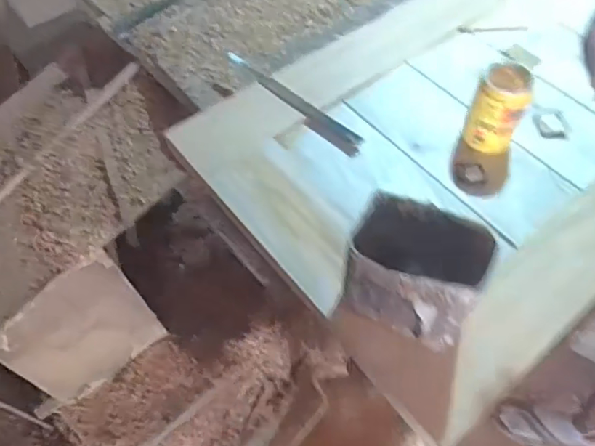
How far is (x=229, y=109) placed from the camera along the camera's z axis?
0.981m

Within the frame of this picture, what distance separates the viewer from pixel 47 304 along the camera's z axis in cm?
112.8

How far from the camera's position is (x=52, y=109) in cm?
133.1

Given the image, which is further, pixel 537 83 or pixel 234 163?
pixel 537 83

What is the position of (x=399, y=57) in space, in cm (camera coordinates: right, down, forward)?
(21.4, -34.6, 109.5)

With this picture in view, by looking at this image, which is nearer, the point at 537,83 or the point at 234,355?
the point at 537,83

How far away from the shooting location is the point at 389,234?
0.772 meters

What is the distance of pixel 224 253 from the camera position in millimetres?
1687

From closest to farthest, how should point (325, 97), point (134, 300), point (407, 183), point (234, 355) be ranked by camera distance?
point (407, 183), point (325, 97), point (134, 300), point (234, 355)

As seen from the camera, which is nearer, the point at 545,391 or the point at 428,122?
the point at 428,122

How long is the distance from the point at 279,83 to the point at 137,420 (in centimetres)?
93.5

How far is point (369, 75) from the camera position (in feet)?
3.493

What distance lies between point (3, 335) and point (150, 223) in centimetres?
72.6

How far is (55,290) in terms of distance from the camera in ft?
3.679

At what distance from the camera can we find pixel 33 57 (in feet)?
7.132

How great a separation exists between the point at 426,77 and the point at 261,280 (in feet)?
2.620

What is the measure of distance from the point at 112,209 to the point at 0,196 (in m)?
0.321

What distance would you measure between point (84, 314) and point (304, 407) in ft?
2.207

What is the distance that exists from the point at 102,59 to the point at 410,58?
81.1cm

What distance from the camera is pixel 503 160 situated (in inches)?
36.57

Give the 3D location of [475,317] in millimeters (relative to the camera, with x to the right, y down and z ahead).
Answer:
(258, 137, 764)

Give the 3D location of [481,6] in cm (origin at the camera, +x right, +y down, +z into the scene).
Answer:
(40.3, -47.4, 114.4)

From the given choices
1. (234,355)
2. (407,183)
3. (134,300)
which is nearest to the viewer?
(407,183)
